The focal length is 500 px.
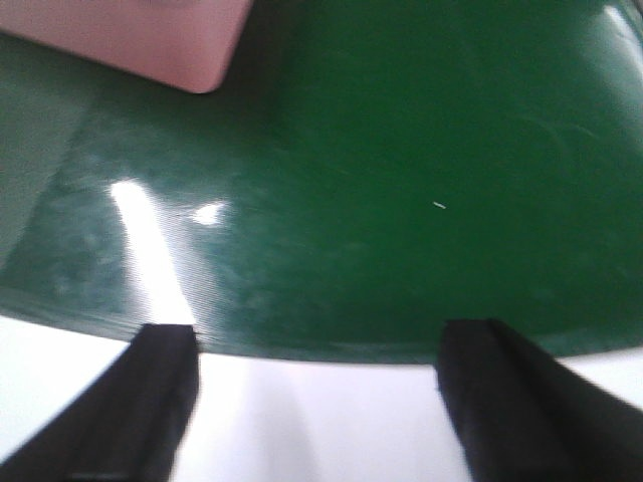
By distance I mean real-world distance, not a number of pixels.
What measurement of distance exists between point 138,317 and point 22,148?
0.369 ft

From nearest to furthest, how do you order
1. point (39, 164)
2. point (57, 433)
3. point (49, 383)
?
point (57, 433) < point (49, 383) < point (39, 164)

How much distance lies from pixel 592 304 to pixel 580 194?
6.5cm

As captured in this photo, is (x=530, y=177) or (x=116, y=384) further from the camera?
(x=530, y=177)

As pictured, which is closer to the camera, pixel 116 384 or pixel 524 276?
pixel 116 384

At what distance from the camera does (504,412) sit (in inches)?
3.18

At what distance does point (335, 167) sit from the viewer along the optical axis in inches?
11.11

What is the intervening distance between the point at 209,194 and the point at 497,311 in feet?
0.552

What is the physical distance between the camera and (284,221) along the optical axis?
27.0 centimetres

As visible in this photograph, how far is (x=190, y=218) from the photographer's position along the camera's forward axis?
10.44 inches

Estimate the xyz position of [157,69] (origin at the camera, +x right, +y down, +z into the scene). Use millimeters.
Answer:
(-91, -86, 278)

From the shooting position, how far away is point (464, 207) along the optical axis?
28.4 centimetres

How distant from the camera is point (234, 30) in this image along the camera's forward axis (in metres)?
0.296

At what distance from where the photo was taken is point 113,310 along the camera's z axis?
0.806ft

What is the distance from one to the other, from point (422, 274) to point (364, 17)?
16.5 cm

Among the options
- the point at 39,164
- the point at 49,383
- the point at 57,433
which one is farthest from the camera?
the point at 39,164

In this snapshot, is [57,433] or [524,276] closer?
[57,433]

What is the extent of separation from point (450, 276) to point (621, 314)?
0.096 metres

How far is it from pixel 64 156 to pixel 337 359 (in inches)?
7.08

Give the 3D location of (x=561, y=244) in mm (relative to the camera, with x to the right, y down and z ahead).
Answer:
(136, 11, 286)

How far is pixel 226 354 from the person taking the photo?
9.85 inches

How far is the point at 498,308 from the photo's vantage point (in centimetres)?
27.1

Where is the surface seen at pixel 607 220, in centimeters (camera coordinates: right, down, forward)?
(16.7, -0.3, 29.4)
